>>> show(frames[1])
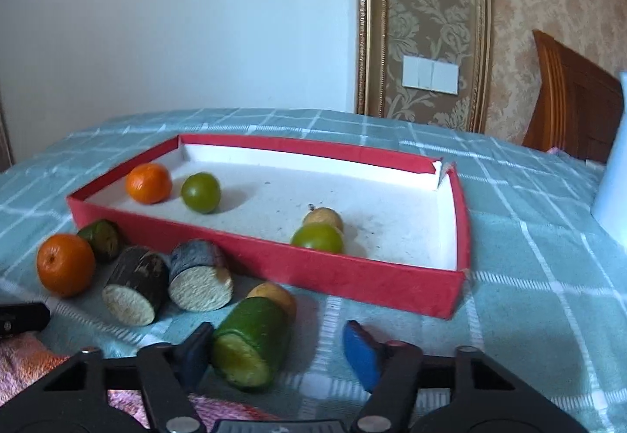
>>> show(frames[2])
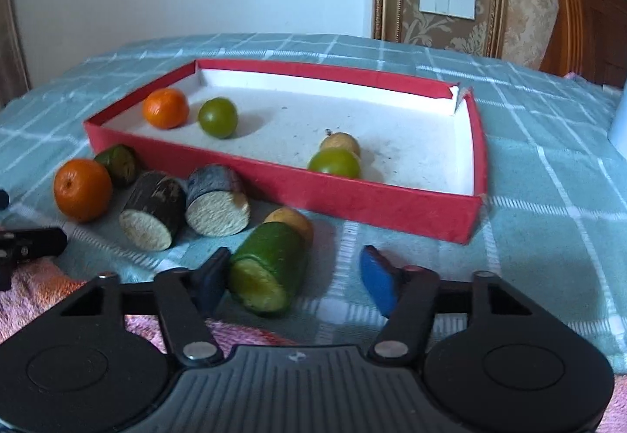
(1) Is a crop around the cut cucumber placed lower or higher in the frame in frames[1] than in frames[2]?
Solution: lower
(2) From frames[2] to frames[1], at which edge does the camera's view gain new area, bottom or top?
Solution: top
